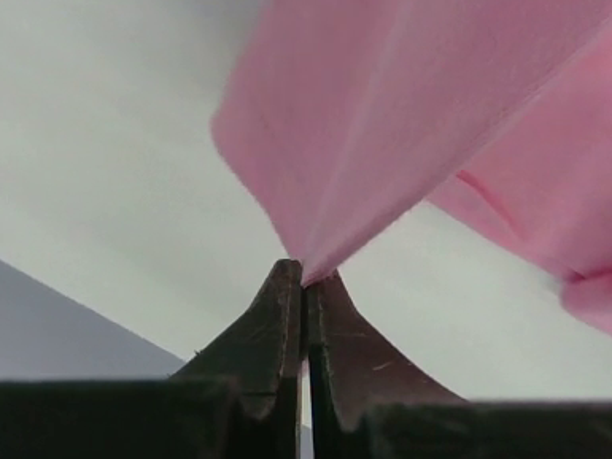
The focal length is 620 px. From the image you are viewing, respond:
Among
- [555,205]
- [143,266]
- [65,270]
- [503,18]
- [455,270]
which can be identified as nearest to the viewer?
[503,18]

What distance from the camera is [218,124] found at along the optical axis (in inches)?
8.42

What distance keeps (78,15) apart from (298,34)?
0.079 metres

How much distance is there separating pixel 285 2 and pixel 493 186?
0.083 metres

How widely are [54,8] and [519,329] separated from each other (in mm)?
201

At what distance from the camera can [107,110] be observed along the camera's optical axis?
0.229m

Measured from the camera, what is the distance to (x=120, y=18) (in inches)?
7.74

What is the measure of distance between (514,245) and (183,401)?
0.188 metres

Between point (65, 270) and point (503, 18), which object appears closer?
point (503, 18)

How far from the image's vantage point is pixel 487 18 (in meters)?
0.133

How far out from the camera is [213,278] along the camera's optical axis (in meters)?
0.285

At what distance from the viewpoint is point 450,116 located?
5.65 inches

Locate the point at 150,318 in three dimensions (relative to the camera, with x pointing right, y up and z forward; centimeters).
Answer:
(-8.3, -4.7, 33.4)

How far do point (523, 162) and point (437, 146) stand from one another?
0.047 metres

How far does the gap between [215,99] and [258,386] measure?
14.7 centimetres

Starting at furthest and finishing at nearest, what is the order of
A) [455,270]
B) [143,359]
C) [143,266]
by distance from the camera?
[143,359], [143,266], [455,270]

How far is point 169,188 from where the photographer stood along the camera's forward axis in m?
0.250

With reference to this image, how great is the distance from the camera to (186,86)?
207mm

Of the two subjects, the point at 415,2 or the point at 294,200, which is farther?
the point at 294,200

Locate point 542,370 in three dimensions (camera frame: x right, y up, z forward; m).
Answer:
(0.094, -0.056, 0.249)

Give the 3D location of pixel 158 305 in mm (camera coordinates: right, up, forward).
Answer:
(-76, -39, 321)

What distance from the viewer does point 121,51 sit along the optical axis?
0.677 feet

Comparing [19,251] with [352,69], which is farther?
[19,251]
